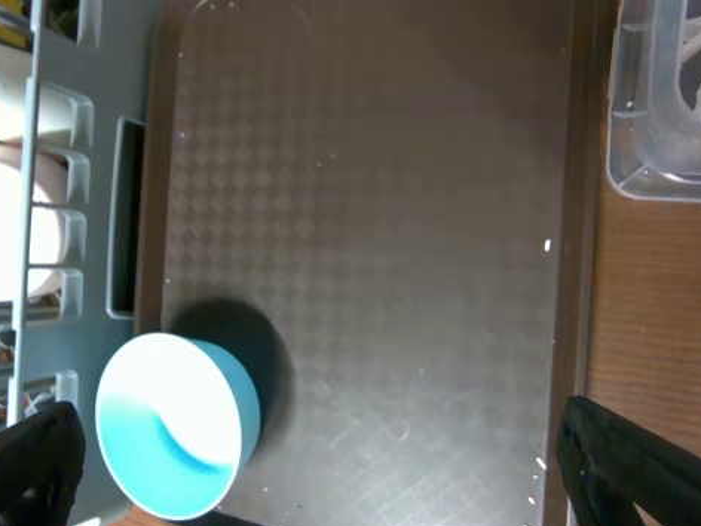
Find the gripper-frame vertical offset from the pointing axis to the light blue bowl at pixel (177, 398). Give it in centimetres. down by 17.2 centimetres
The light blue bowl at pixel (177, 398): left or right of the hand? left
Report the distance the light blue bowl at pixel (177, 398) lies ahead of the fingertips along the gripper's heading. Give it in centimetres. 21.7 centimetres
